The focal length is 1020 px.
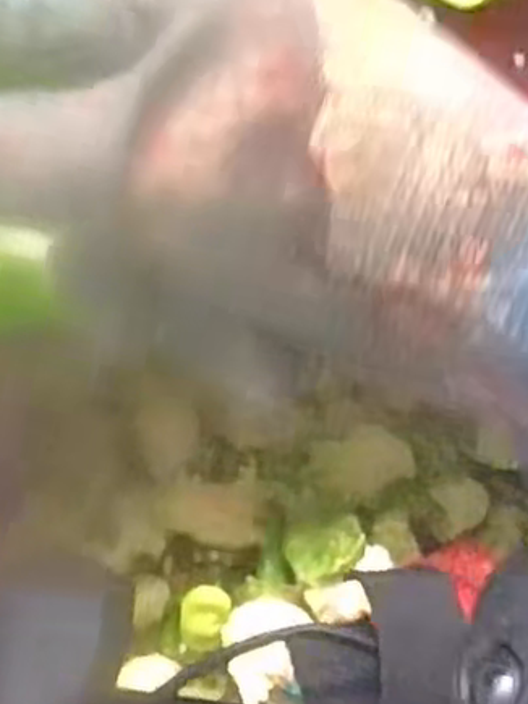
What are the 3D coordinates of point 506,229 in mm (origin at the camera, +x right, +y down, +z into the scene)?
(36, -18, 152)

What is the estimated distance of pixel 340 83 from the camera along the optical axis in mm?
149

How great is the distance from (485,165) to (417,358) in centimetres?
3.1

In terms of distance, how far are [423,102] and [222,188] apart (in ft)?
0.108

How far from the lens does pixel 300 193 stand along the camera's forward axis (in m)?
0.152

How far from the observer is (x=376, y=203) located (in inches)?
5.96

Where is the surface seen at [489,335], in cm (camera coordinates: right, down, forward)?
(3.3, -0.3, 15.4)

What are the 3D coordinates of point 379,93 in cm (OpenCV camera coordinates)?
(1.7, -3.9, 15.0)

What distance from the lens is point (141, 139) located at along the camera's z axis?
159 millimetres

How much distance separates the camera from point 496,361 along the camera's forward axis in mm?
155

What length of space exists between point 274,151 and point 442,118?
0.084 ft

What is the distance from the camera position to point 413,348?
156 millimetres

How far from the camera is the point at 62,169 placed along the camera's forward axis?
0.164 meters

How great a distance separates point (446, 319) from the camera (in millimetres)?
154

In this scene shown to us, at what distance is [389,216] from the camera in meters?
0.152
